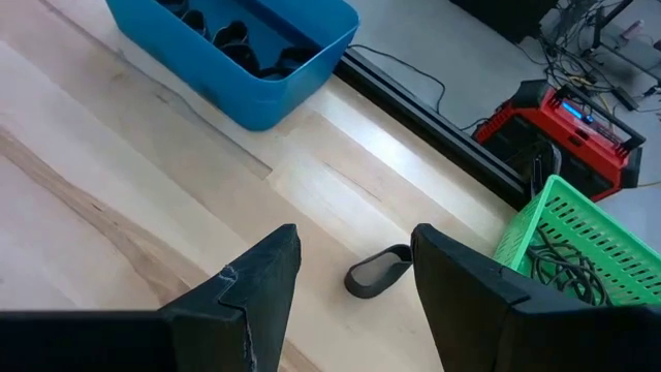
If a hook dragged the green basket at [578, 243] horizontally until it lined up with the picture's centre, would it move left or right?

Left

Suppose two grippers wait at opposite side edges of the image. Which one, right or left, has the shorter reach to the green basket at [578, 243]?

Right

